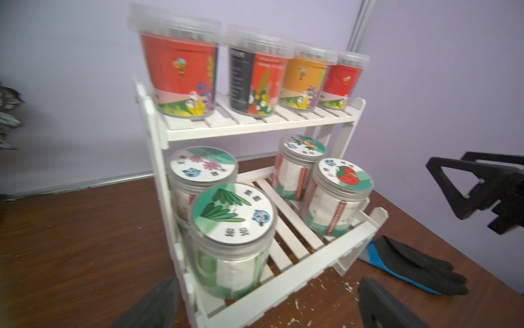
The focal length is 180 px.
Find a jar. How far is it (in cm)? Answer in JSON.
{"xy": [341, 183], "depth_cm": 23.3}
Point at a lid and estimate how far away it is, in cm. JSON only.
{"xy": [248, 39], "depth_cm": 15.3}
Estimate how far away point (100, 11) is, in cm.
35.2
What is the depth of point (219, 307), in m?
0.18
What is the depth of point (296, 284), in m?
0.21
